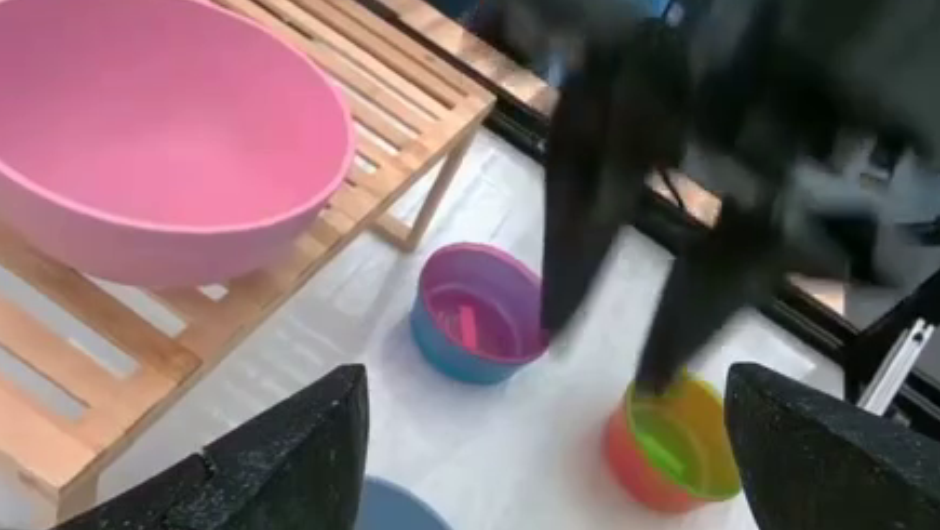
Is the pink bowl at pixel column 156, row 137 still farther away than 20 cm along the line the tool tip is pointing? Yes
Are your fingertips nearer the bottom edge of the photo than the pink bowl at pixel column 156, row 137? Yes
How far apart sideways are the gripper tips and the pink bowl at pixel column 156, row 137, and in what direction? Left 0.169 m
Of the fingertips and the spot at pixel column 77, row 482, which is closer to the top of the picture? The fingertips
